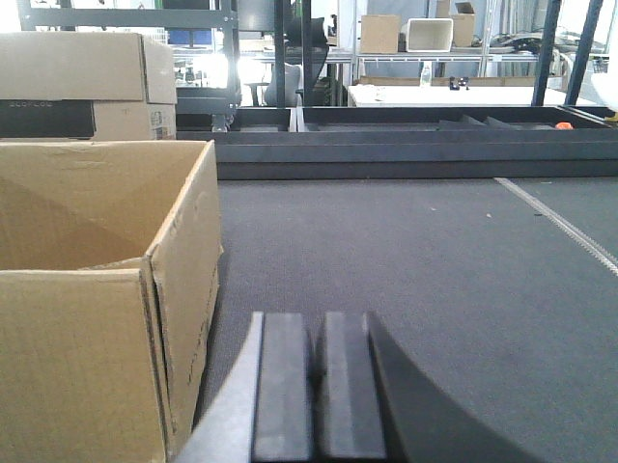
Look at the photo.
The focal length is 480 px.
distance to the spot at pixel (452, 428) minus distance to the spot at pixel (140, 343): -8.8 inches
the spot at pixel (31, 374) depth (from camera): 11.7 inches
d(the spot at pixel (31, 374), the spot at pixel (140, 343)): 2.8 inches
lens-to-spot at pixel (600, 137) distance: 44.7 inches
